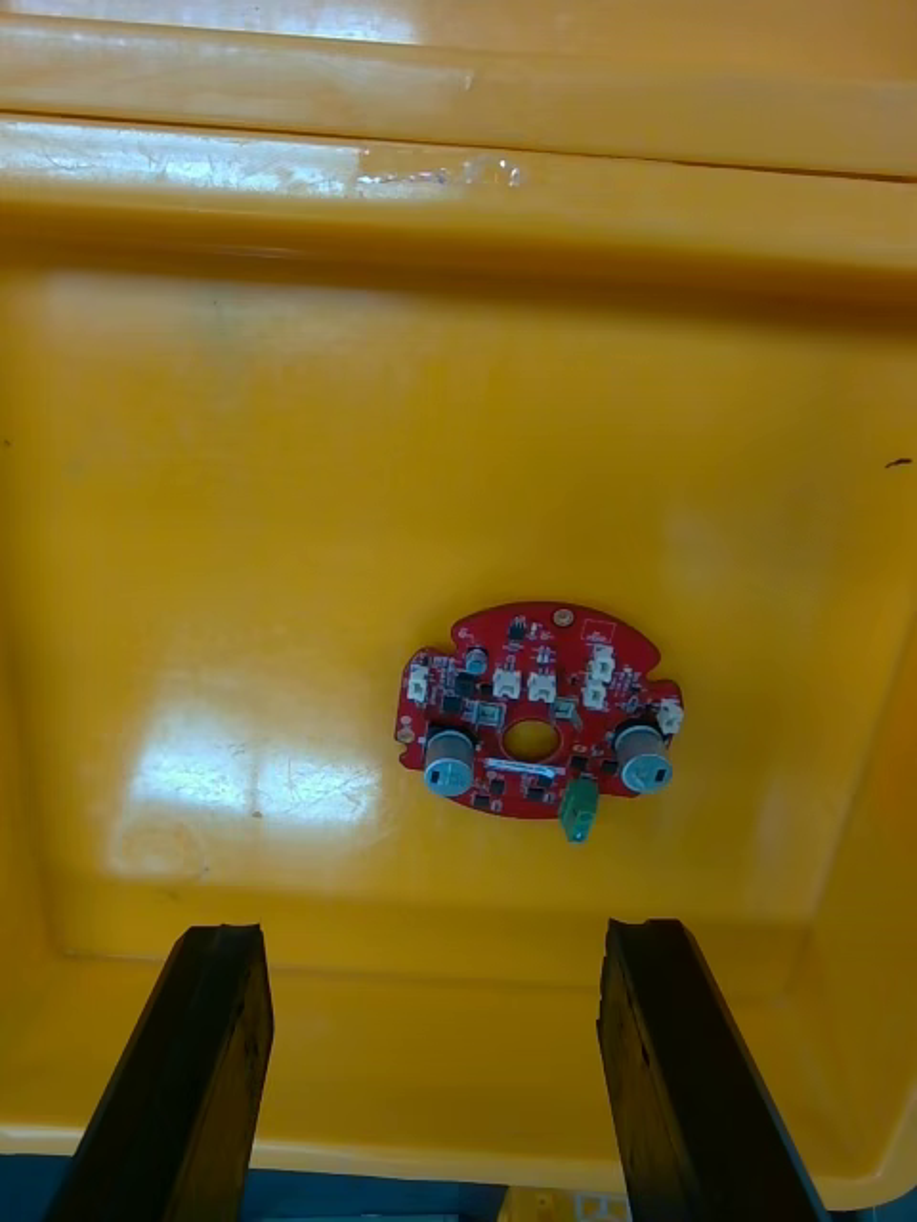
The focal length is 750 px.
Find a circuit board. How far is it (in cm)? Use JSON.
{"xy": [587, 676], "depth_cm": 23.5}
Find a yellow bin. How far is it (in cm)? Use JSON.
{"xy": [276, 363], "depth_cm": 21.4}
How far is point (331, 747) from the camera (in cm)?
26.2
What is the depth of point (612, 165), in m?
0.14
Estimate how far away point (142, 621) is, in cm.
24.5
